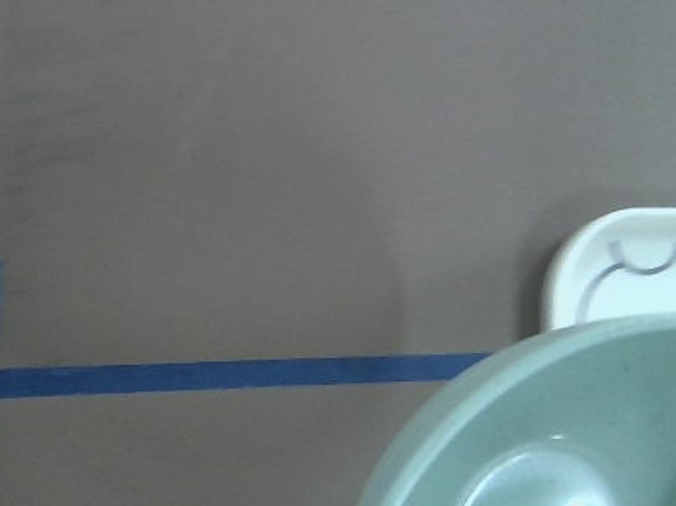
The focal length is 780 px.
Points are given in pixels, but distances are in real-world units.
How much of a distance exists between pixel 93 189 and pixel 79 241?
0.02m

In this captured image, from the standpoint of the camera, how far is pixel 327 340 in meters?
0.29

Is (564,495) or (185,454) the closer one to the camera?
(564,495)

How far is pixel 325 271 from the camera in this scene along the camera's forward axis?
0.963 feet

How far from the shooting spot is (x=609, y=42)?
1.088 feet

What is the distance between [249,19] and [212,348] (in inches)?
4.78

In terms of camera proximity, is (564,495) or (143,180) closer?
(564,495)

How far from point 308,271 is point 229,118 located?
0.06m

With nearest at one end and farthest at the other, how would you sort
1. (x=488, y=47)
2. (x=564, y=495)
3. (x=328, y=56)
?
(x=564, y=495) → (x=328, y=56) → (x=488, y=47)

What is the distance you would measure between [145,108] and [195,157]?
25mm

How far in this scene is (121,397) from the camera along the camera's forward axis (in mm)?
271

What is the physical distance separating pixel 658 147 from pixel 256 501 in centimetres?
21.8

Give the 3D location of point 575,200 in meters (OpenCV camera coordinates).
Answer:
(0.096, -0.021, 0.325)

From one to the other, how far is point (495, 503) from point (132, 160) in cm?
16.4

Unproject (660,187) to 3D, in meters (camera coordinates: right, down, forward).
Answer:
(0.134, -0.027, 0.337)

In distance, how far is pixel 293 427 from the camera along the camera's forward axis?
29.0 centimetres

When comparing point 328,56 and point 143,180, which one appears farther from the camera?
point 328,56

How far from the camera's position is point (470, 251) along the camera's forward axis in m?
0.31

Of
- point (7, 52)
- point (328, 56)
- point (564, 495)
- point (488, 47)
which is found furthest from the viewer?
point (488, 47)

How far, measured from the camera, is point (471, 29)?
31.3cm

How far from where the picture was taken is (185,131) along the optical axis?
278mm

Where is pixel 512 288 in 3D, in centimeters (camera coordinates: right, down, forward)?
(6.9, 1.4, 31.6)

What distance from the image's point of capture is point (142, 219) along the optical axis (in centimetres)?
27.4
